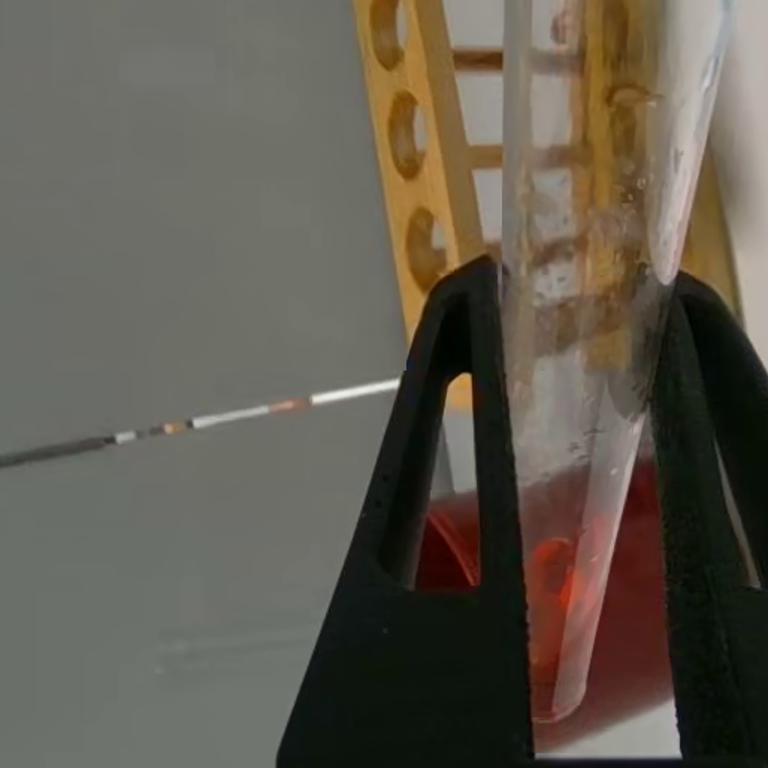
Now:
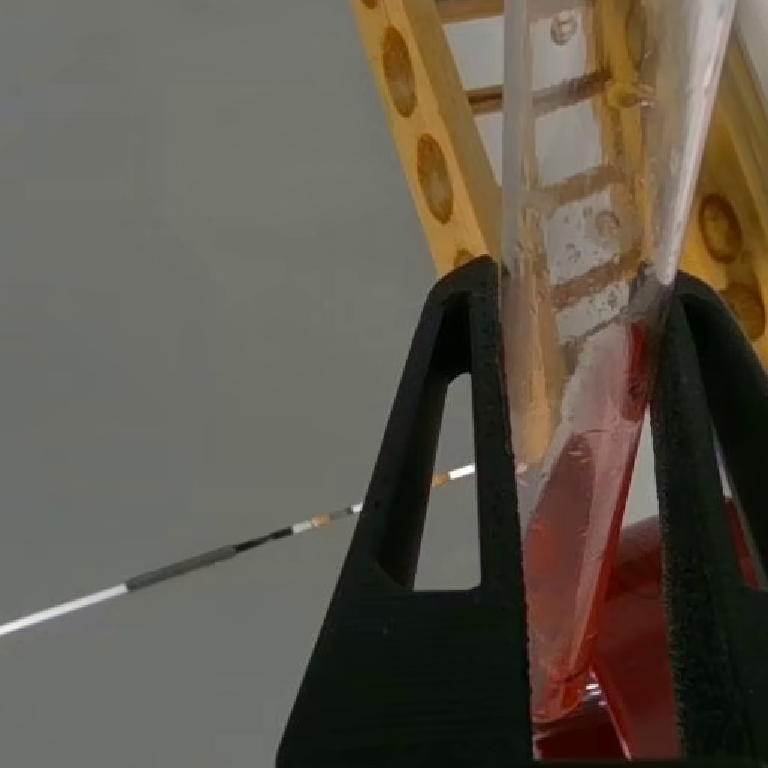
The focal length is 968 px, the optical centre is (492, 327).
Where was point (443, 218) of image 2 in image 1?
[407, 175]
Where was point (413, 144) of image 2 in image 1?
[388, 96]
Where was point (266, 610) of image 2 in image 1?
[125, 505]
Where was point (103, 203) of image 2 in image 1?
[9, 68]
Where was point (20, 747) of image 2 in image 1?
out of view
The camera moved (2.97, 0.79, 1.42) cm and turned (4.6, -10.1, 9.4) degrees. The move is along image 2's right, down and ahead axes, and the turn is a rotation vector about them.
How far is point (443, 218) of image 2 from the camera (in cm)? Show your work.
Match in image 1: (407, 175)
Lens distortion: small
Without the rotation = (407, 175) rotated by (-4.6, 10.1, -9.4) degrees = (560, 256)
Parallax in x = 560 - 443 = 117 px
Pixels from centre = 560 - 492 = 68 px
Depth = (focal length * move right - pixels from centre * move ahead) / parallax = (968 * 2.97 - 68 * 1.42) / 117 = (2874.96 - 96.56) / 117 = 2778.4 / 117 = 23.7 cm
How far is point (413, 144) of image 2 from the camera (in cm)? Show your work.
Match in image 1: (388, 96)
Lens distortion: small
Without the rotation = (388, 96) rotated by (-4.6, 10.1, -9.4) degrees = (529, 184)
Parallax in x = 529 - 413 = 116 px
Pixels from centre = 529 - 492 = 37 px
Depth = (focal length * move right - pixels from centre * move ahead) / parallax = (968 * 2.97 - 37 * 1.42) / 116 = (2874.96 - 52.54) / 116 = 2822.42 / 116 = 24.3 cm
